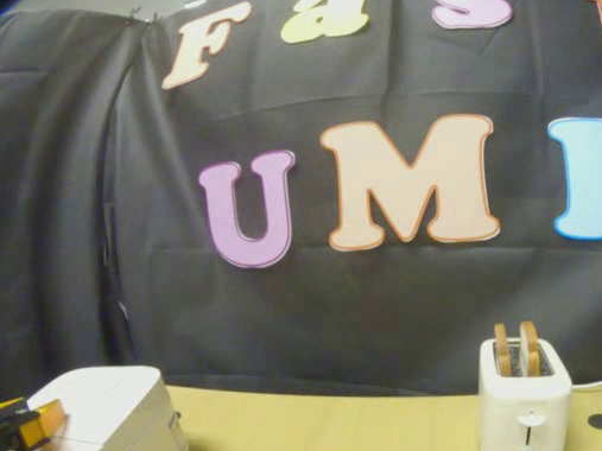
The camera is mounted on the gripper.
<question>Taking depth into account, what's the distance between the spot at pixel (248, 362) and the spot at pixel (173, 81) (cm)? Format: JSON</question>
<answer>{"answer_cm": 95.4}</answer>
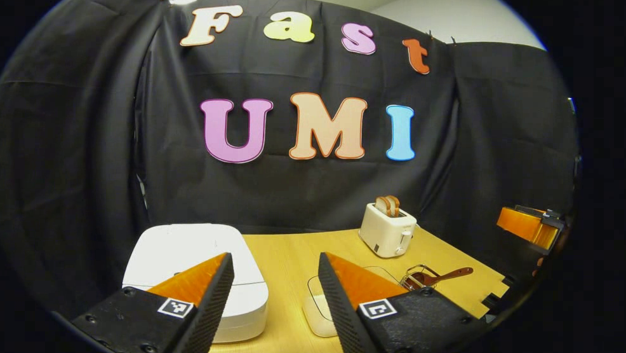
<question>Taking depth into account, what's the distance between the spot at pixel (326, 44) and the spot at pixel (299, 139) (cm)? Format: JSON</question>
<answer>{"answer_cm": 49.1}</answer>
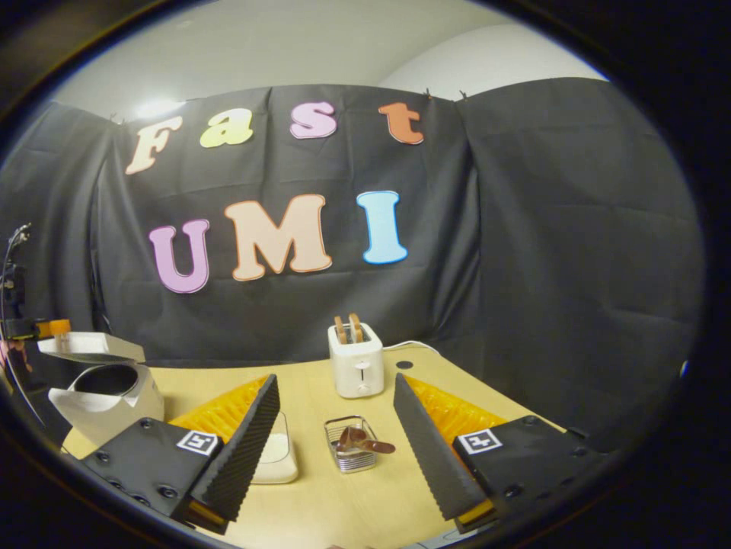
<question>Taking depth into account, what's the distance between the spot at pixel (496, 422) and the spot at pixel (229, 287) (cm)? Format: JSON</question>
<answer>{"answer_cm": 87.8}</answer>
